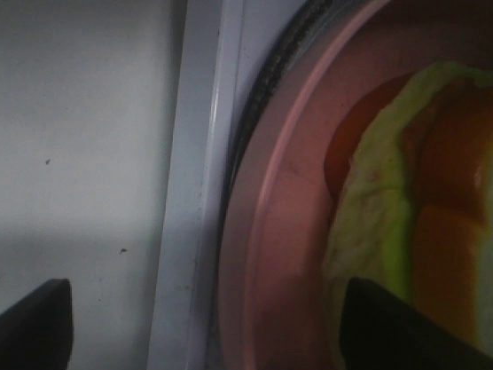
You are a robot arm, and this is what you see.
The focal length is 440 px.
Alignment to the sandwich near (378,204), two components please: lateral and vertical.
58 millimeters to the right, 16 millimeters up.
How far to the side of the end effector does the pink plate near (280,223) lie?
25 millimeters to the right.
Does the TCP fall short of the pink plate near (280,223) after 90 millimeters along its heading?
No.
up or down, end-effector frame, gripper line to the pink plate near (280,223), how far
9 millimeters up.
Still short of the sandwich near (378,204) after the jaws advance 80 millimeters straight ahead?
No.
